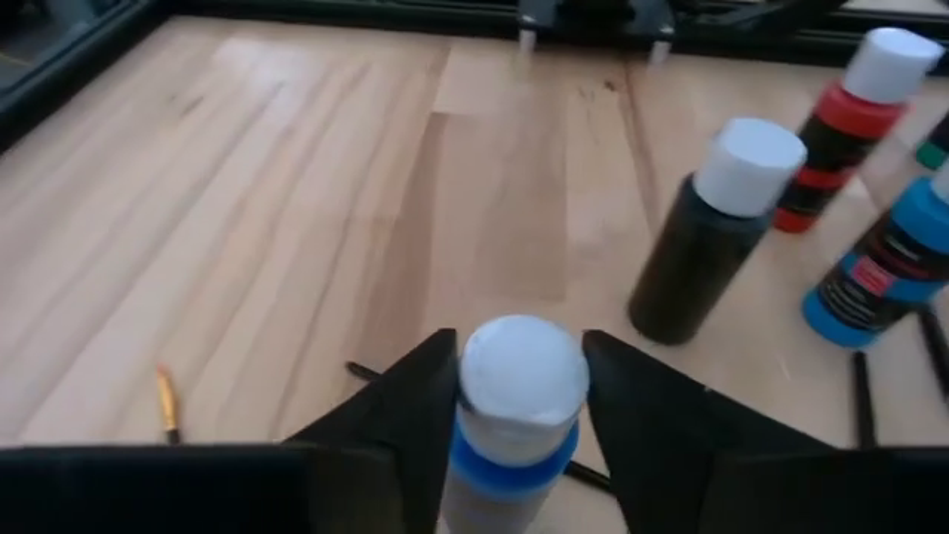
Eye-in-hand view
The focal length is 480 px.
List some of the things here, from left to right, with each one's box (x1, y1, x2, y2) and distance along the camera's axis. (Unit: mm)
black paintbrush: [345, 362, 611, 494]; 179 mm
black paint bottle: [627, 117, 807, 344]; 163 mm
red paint bottle: [774, 28, 943, 233]; 215 mm
blue paint bottle: [802, 165, 949, 347]; 182 mm
black paintbrush: [851, 352, 878, 449]; 189 mm

